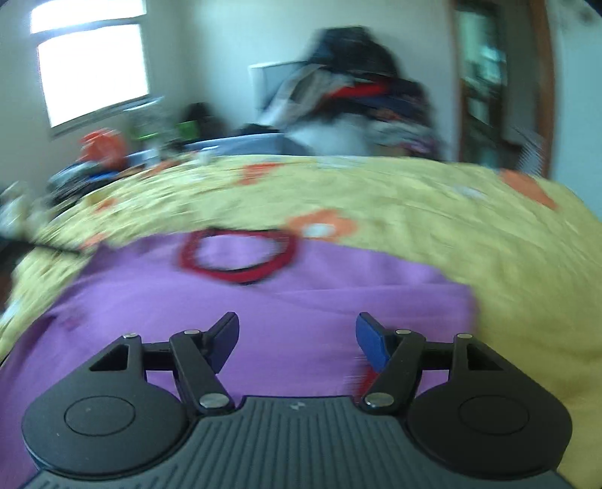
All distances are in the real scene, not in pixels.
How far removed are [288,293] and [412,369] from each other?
0.200 meters

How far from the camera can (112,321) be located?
0.833 ft

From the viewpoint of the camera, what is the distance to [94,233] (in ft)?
1.544

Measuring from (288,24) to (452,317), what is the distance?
263.4cm

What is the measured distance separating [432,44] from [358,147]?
110.1 cm

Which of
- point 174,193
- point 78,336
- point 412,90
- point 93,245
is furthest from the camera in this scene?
point 412,90

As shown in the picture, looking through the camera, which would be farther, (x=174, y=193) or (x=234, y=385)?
(x=174, y=193)

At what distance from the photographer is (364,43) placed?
5.102ft

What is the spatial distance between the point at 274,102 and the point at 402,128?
965 mm

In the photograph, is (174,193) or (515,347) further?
(174,193)

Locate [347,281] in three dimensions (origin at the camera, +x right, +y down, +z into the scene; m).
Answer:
(0.046, 0.027, 0.261)

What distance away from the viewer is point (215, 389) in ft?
0.199

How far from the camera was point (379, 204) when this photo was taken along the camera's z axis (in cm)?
39.7

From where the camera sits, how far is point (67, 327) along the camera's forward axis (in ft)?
0.814

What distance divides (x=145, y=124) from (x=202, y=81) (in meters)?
0.908

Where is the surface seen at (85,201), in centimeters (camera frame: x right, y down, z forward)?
(-59.8, -14.7, 61.7)

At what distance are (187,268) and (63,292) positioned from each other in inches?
8.23

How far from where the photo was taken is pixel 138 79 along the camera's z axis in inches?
78.73

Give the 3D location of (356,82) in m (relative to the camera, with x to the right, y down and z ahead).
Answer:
(0.368, -1.092, 1.544)

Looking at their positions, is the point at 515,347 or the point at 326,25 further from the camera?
the point at 326,25

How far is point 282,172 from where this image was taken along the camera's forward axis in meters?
0.589

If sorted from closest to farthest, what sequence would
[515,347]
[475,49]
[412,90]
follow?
[515,347] < [412,90] < [475,49]

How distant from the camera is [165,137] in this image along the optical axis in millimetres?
2158
